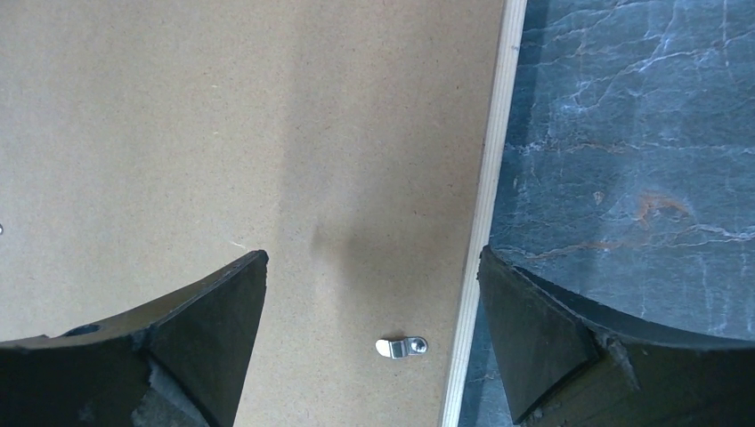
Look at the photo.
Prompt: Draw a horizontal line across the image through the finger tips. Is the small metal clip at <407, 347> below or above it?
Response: below

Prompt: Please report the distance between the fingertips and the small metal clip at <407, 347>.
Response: 54 mm

